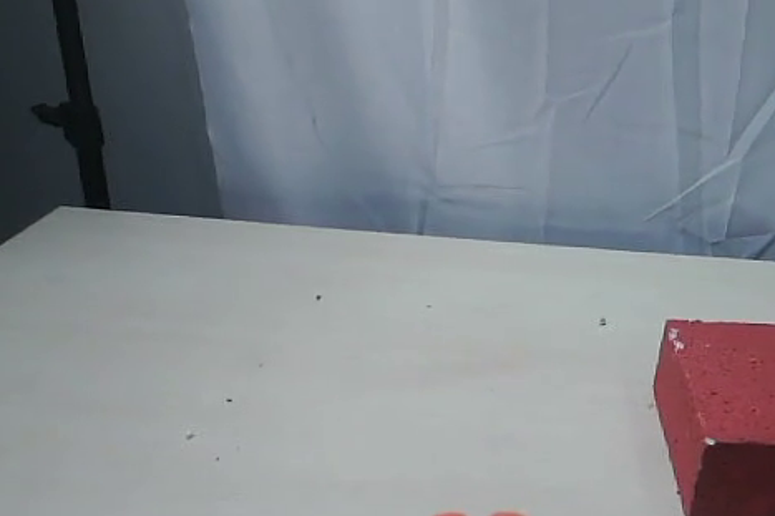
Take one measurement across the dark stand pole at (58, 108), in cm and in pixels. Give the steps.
Physical size ≈ 5.0 cm
Opposite edges: (36, 113), (93, 101)
Size in the image = √((93 − 36)² + (113 − 101)²) = 58 px
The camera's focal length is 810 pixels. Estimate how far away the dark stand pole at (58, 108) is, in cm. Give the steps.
Depth = focal length × physical size ÷ size in the image = 810 × 5.0 ÷ 58 = 69.8 cm
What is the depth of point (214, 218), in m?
0.77
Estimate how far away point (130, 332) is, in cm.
53.6
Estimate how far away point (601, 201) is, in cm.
71.2
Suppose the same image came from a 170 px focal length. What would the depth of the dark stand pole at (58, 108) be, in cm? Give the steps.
Depth = focal length × physical size ÷ size in the image = 170 × 5.0 ÷ 58 = 14.7 cm
